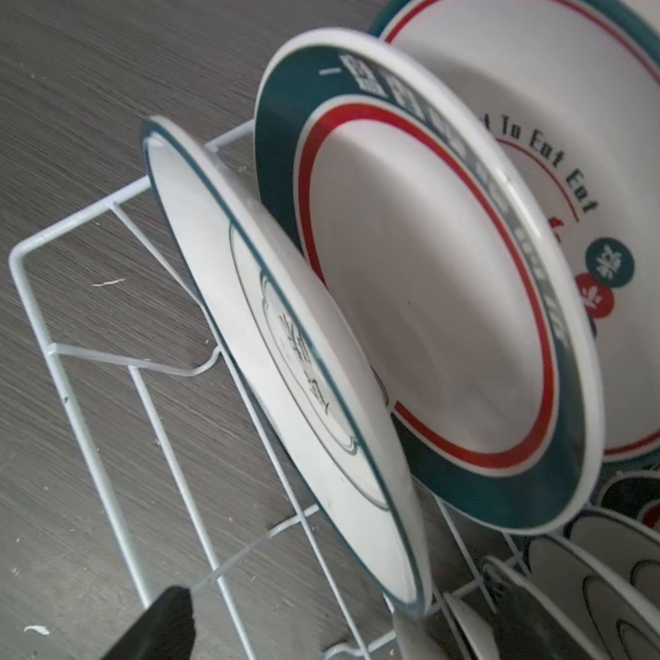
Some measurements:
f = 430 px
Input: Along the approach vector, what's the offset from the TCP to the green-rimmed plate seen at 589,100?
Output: 3.9 in
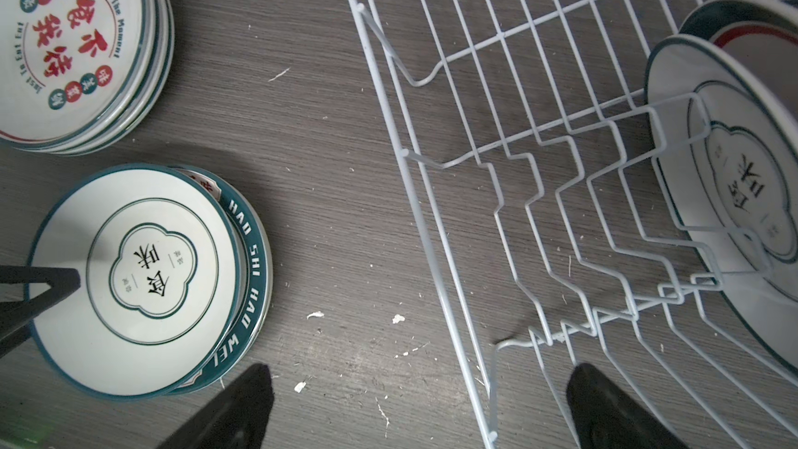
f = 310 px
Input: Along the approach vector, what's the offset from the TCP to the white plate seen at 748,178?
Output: 3.6 in
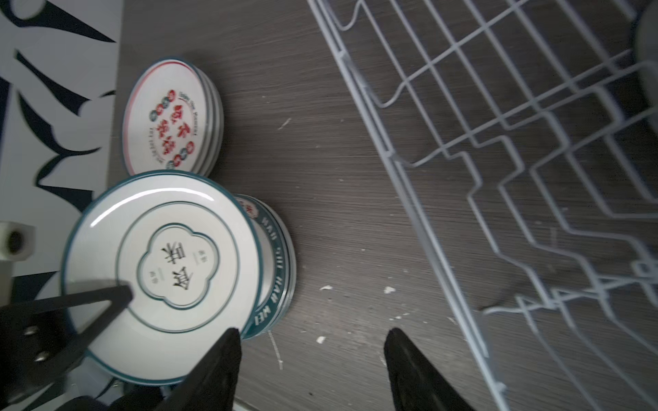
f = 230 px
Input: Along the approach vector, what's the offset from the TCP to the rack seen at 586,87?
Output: 6.3 in
